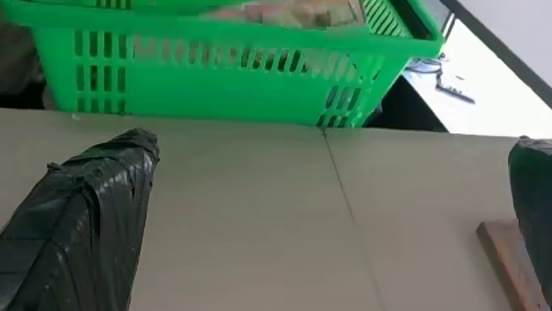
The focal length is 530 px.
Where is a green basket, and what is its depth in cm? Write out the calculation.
Position in the image: (196, 62)
Edge pixels: (4, 11), (439, 32)
Size in pixels = sqrt((439 - 4)**2 + (32 - 11)**2) = 436 px
Physical size ~ 39.6 cm
Distance from the camera = focal length * physical size / size in pixels = 530 * 39.6 / 436 = 48.1 cm
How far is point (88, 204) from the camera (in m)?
0.070
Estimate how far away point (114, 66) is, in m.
0.464
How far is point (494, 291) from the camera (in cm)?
42.4
